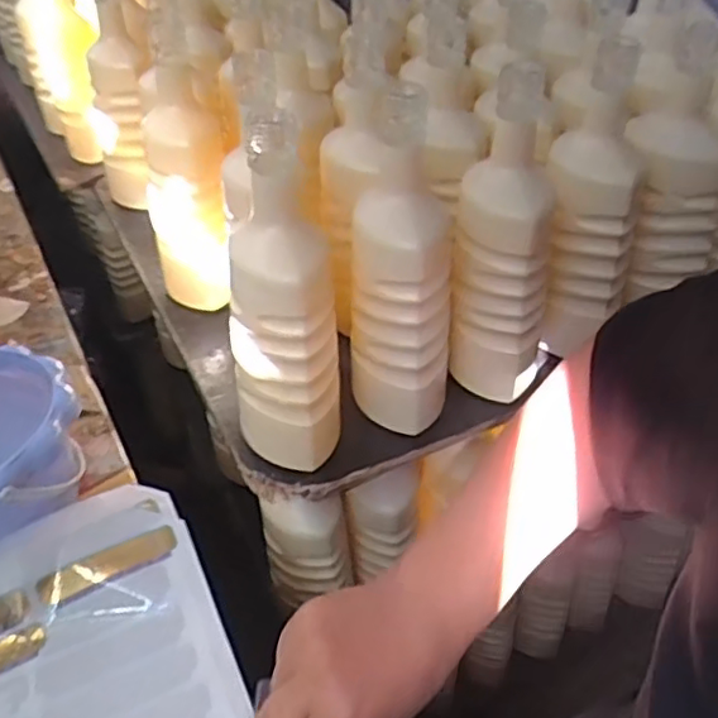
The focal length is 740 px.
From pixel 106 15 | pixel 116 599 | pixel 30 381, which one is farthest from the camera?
pixel 106 15

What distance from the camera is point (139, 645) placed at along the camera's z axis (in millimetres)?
476

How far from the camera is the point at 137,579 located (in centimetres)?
50.5

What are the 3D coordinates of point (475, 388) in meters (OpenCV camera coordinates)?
(0.096, 0.024, 0.607)

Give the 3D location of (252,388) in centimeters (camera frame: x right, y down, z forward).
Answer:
(-7.5, 2.1, 52.4)

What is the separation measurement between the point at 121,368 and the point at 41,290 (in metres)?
0.430

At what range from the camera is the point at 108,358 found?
3.945 feet

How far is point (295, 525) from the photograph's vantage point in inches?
25.10

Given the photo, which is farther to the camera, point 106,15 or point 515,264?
point 106,15

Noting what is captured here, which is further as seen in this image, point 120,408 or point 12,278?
point 120,408

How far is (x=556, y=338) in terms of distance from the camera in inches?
24.84

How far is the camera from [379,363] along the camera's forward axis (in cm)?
55.0

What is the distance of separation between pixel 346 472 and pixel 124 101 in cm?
49.0

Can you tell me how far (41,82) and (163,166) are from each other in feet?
1.729

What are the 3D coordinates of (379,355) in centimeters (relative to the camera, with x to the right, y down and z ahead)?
(1.5, -0.2, 54.6)

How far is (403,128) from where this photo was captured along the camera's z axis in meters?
0.453

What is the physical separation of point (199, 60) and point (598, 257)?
44.3 cm

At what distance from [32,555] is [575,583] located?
0.351m

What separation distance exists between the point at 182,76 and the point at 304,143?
0.112 m

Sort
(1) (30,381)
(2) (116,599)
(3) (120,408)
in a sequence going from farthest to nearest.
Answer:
(3) (120,408), (1) (30,381), (2) (116,599)

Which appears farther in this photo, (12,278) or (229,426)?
(12,278)

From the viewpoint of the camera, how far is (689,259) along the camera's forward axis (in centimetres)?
61.4

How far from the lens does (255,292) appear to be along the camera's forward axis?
46.4 centimetres
